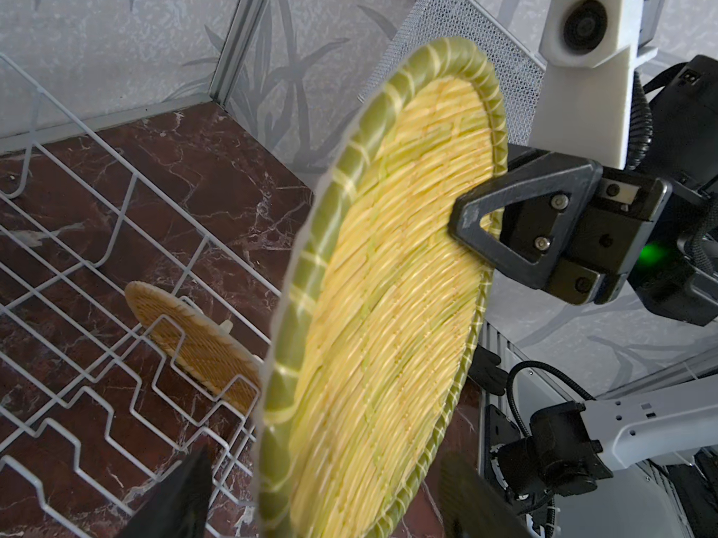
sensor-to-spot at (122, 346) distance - 12.9 in
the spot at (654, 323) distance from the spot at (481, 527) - 32.9 in
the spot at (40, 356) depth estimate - 11.2 in
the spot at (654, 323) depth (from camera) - 28.4 in
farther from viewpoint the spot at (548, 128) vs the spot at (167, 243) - the spot at (167, 243)
